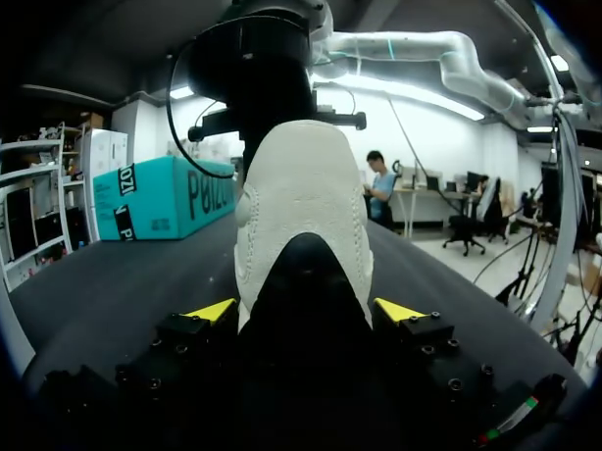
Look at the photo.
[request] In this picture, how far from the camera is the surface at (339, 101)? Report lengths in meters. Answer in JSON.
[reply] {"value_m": 3.00}
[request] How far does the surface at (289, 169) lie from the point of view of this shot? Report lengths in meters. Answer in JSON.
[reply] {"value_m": 0.08}
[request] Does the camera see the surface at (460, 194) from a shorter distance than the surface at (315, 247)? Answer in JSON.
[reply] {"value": false}
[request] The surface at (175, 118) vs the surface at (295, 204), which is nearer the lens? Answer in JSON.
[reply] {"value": "surface at (295, 204)"}
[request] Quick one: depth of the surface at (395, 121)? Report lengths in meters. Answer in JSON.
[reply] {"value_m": 3.06}
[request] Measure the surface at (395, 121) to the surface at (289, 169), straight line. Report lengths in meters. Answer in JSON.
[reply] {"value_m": 3.88}
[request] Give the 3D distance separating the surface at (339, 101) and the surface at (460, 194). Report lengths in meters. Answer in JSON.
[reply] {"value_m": 2.64}
